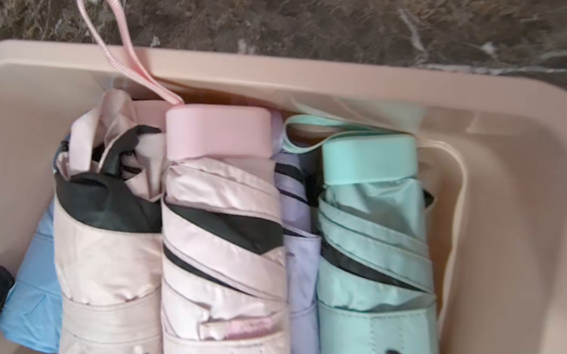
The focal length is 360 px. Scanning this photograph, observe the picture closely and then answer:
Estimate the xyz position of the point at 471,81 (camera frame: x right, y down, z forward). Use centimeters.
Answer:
(6.6, -3.2, 13.7)

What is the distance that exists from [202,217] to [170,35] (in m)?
0.218

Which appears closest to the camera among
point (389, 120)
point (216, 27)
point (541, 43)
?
point (389, 120)

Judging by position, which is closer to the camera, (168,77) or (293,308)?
(168,77)

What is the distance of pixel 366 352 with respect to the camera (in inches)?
7.44

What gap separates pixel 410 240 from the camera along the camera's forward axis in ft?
0.650

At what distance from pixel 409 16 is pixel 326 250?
0.586 ft

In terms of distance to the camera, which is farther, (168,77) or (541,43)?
(541,43)

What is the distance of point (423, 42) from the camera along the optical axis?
273mm

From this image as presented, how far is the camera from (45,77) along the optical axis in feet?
0.597

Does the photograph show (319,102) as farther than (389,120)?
No

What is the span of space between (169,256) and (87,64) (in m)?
0.095

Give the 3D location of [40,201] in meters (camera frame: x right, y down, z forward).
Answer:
(-0.160, 0.015, 0.218)

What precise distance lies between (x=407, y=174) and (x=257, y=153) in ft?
0.272

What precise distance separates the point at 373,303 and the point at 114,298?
12.8 centimetres

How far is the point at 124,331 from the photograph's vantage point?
6.49 inches

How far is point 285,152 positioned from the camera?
0.655 ft

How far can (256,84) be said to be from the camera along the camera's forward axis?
15.1 centimetres

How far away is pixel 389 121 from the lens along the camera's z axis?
0.598ft

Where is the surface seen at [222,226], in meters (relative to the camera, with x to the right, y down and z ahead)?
(-0.028, 0.020, 0.157)

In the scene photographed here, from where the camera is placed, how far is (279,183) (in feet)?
0.646

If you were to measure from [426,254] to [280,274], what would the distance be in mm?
86

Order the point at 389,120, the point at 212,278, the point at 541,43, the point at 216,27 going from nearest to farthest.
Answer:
the point at 212,278 → the point at 389,120 → the point at 541,43 → the point at 216,27
